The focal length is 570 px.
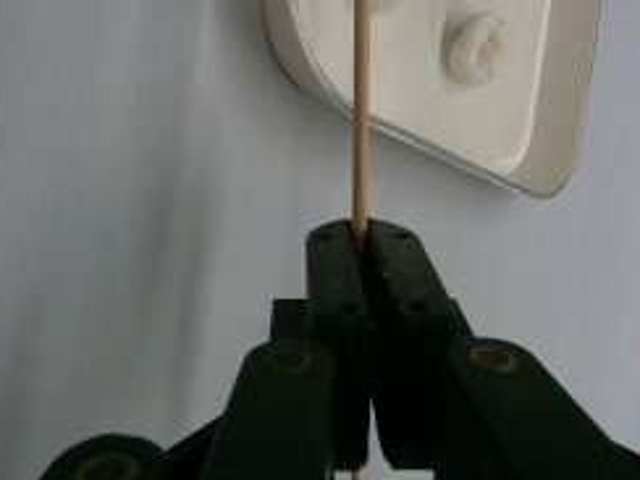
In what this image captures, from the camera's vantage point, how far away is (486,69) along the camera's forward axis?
18.2 cm

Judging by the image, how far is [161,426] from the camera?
0.413ft

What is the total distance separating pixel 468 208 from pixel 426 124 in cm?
4.1

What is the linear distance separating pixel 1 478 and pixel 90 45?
8.3cm

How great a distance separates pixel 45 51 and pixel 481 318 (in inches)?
6.76

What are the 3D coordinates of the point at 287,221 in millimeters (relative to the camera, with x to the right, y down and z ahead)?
(-8, -5, 147)

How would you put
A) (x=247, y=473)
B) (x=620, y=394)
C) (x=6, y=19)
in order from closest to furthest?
(x=247, y=473), (x=6, y=19), (x=620, y=394)

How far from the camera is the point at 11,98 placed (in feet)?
0.326

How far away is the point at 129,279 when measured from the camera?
0.118 meters

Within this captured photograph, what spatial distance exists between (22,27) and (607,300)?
297 millimetres

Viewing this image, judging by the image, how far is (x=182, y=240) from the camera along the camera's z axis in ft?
0.412

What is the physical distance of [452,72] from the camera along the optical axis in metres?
0.182

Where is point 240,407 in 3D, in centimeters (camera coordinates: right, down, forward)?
(-0.8, 1.8, 6.1)

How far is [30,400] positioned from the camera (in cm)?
10.6

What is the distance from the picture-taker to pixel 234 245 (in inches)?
5.35

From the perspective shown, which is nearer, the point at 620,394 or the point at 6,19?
the point at 6,19

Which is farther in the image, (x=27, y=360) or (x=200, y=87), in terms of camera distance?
(x=200, y=87)
